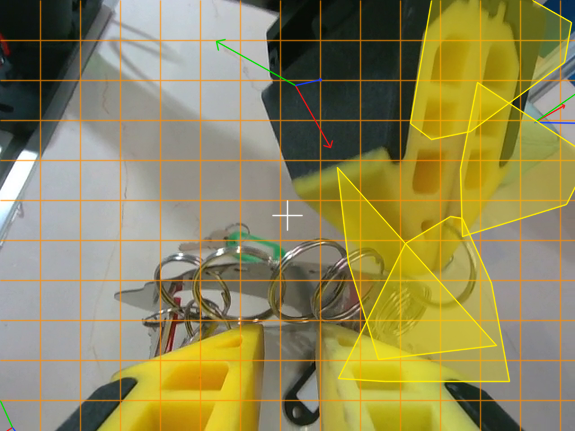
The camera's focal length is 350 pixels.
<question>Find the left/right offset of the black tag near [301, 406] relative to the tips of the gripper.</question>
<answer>7 millimetres right.</answer>
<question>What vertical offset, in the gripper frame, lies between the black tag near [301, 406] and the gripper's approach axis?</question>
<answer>122 millimetres down.</answer>
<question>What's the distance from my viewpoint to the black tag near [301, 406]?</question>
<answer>About 208 millimetres.</answer>
